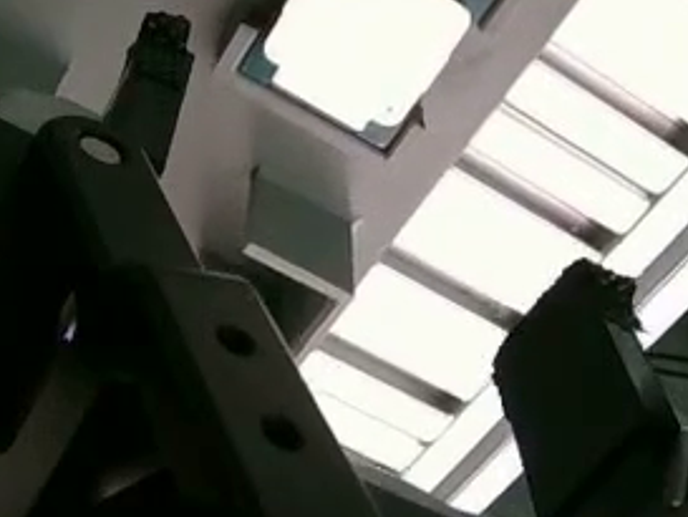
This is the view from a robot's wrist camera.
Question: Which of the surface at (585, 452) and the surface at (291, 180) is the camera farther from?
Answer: The surface at (291, 180).

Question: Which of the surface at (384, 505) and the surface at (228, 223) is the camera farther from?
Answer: The surface at (228, 223).

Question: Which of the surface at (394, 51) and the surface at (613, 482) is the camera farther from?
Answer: The surface at (394, 51).

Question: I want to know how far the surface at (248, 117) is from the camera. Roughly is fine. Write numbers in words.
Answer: Two hundred eighty-four millimetres.

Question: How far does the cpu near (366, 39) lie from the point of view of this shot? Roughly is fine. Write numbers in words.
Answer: Two hundred fifty-seven millimetres.

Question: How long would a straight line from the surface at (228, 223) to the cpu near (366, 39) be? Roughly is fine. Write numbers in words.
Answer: Seventy-six millimetres.

